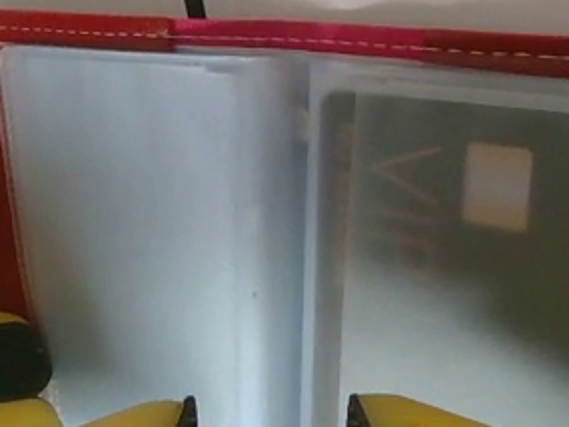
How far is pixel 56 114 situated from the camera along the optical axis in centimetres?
14.0

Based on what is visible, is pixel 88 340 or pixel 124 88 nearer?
pixel 124 88

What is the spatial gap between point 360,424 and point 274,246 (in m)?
0.042

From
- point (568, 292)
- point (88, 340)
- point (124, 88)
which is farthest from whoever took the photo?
point (88, 340)

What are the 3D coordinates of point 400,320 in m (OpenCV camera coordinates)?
(0.017, 0.015, 0.118)

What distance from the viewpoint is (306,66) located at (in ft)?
0.391

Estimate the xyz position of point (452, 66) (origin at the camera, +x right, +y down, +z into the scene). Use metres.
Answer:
(0.023, -0.020, 0.108)

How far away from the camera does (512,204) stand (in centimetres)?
10.5

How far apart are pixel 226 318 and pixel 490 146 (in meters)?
0.052

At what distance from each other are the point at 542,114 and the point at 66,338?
10.2 cm

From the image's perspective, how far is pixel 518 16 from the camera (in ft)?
0.351

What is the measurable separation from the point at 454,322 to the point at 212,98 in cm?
4.9

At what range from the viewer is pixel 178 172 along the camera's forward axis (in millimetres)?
128

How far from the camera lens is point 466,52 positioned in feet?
0.354

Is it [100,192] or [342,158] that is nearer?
[342,158]

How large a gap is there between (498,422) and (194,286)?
51 mm

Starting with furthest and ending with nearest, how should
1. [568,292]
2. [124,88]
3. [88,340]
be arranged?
[88,340]
[124,88]
[568,292]

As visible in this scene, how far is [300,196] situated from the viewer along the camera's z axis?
0.124 meters

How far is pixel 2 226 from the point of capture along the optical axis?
0.529 feet

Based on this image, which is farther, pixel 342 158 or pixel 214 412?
pixel 214 412

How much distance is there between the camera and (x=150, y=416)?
0.278 feet

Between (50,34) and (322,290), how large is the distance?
0.230 ft

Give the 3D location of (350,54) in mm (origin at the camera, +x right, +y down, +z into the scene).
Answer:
(10, -24, 118)
